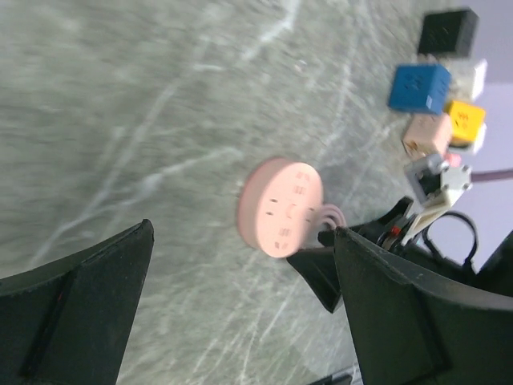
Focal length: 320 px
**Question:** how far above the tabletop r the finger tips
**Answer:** approx. 0.117 m

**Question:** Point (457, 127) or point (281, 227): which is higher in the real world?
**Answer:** point (457, 127)

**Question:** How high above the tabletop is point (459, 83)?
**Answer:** approx. 0.038 m

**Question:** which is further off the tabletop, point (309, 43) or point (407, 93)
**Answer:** point (407, 93)

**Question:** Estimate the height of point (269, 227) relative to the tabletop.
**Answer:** approx. 0.028 m

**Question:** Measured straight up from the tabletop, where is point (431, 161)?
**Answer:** approx. 0.136 m

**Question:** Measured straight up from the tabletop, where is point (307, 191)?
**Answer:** approx. 0.027 m

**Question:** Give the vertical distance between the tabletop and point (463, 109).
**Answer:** approx. 0.054 m

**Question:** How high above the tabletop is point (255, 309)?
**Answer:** approx. 0.000 m

